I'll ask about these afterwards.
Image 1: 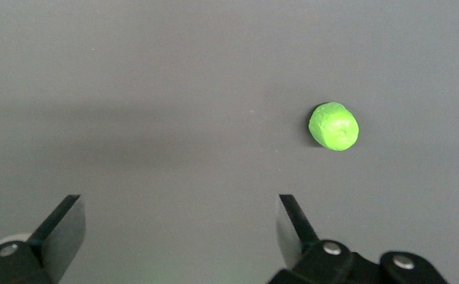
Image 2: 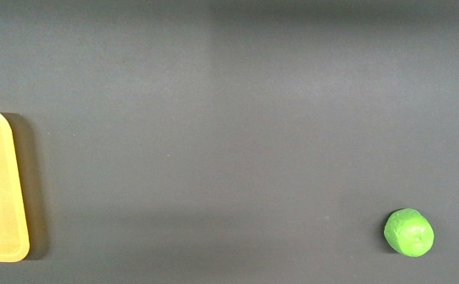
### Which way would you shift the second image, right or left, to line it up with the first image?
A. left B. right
A.

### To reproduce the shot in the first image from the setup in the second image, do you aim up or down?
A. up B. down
B.

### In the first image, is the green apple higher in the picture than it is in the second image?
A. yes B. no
A.

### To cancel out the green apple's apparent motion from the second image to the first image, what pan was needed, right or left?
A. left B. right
A.

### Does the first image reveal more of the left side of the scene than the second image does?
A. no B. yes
A.

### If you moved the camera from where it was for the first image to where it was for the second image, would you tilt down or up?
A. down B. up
B.

